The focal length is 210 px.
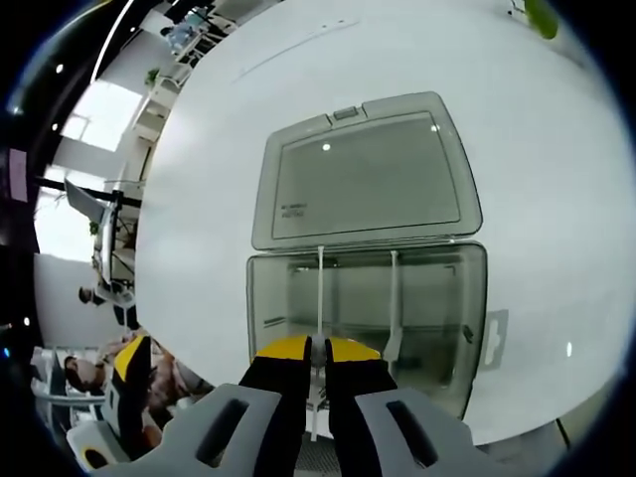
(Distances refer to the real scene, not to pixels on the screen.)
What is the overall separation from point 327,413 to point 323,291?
0.127 meters

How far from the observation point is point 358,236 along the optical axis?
132mm

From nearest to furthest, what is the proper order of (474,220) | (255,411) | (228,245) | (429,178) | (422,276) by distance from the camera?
1. (255,411)
2. (474,220)
3. (429,178)
4. (422,276)
5. (228,245)

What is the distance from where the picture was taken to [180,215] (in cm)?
32.1

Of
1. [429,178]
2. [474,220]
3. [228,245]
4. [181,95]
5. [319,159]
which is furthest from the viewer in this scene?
[181,95]

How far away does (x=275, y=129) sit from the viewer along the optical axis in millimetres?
227

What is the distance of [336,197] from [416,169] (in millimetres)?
60

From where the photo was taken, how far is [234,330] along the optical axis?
8.69 inches

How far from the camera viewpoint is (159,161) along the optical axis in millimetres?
473

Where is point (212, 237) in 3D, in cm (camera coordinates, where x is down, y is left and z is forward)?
(-0.8, 14.4, 25.8)

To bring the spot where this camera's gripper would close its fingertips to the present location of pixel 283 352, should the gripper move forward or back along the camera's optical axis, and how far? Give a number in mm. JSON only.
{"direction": "back", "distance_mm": 40}

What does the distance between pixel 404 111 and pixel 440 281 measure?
0.130 metres

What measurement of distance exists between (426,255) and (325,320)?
9.6cm

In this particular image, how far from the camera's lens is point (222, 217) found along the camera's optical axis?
0.252 meters

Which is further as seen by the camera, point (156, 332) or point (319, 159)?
point (156, 332)

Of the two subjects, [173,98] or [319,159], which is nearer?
[319,159]

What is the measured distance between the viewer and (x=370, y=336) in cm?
14.9

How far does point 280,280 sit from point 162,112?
15.365 feet

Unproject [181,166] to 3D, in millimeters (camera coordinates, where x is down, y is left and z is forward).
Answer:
(-163, 293, 357)

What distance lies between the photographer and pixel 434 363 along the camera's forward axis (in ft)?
0.401

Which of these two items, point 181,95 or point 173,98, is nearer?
point 181,95

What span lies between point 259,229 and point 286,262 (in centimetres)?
4.4

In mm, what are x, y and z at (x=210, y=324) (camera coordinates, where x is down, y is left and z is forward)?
(112, 149, 245)

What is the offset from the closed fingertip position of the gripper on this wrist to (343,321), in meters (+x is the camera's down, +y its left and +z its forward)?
(0.002, -0.016, 0.036)

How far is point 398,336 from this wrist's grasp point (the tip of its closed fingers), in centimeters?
5.8

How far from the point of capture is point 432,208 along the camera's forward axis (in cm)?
11.2

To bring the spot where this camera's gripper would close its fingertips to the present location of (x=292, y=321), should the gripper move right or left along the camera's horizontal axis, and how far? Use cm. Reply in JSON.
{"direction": "left", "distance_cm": 2.8}
